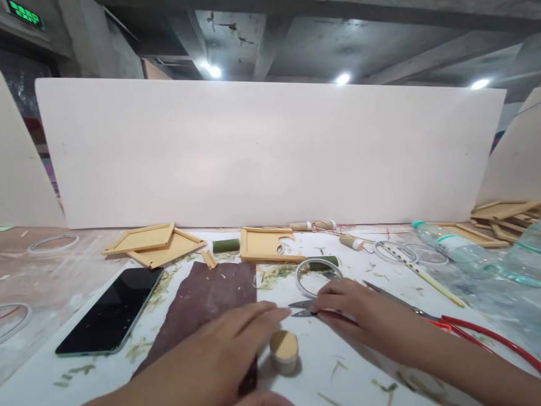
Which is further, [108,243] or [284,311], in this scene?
[108,243]

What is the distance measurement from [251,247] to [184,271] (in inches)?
5.89

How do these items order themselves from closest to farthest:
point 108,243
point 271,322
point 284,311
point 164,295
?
point 271,322 → point 284,311 → point 164,295 → point 108,243

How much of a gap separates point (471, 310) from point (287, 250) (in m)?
0.318

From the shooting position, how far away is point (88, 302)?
1.014 feet

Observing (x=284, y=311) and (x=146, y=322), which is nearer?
(x=284, y=311)

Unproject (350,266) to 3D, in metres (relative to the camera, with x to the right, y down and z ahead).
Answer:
(0.165, 0.173, 0.443)

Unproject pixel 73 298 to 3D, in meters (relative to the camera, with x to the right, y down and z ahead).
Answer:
(-0.333, 0.212, 0.324)

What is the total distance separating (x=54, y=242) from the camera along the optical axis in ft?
1.532

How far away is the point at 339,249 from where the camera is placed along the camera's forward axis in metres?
0.500

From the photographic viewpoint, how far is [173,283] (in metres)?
0.357

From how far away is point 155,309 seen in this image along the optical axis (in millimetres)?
307

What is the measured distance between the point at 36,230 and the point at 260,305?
0.713 metres

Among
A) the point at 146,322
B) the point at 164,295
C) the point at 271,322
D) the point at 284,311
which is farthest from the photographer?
the point at 164,295

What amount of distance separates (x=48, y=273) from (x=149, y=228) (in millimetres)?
214

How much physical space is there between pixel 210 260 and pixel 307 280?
0.197 meters

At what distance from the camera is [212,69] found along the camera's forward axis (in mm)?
3893

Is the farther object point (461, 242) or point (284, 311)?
point (461, 242)

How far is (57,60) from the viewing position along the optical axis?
1.648 metres

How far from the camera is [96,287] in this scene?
0.349 meters

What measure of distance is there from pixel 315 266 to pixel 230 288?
0.171m

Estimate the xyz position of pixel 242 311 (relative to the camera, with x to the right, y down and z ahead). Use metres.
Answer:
(-0.032, 0.158, 0.229)

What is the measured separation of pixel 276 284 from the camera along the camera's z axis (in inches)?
14.60
